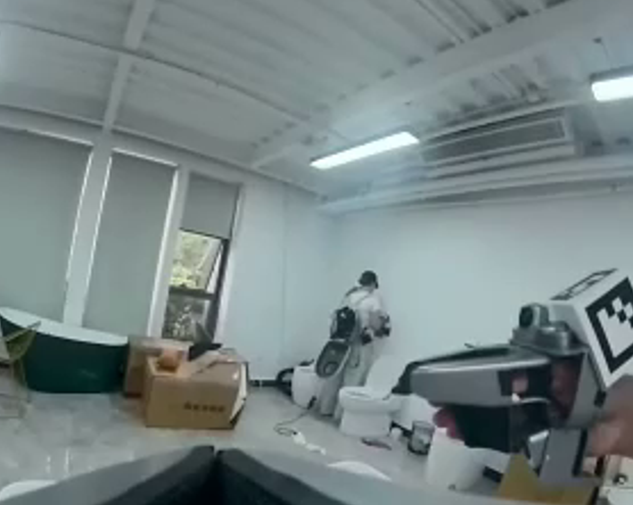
Measured in 3D, the distance from the surface at (87, 253) to the surface at (451, 37) is 3.83 meters.
The camera's distance to the surface at (87, 253) comes out to 3.23 meters.
Taking depth into account, the surface at (383, 251) and the surface at (456, 187) are 1.38 meters apart.
Looking at the surface at (451, 37) and the surface at (456, 187), the camera sits closer to the surface at (451, 37).
The Euclidean distance from the surface at (417, 260) to the surface at (135, 89) measures 3.56 meters.
From the lens, the surface at (417, 260) is about 4.16 meters away.
